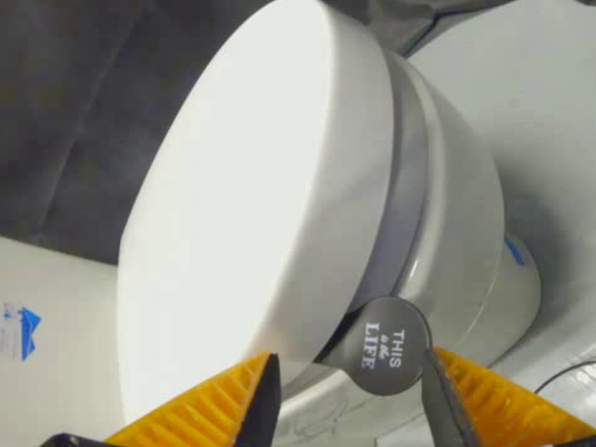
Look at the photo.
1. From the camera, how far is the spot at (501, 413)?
8.9 cm
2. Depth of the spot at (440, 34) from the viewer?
74.8 cm
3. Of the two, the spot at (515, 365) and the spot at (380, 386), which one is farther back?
The spot at (515, 365)
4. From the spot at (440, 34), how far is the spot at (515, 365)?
74.8 cm
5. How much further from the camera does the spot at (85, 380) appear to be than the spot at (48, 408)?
5.9 cm
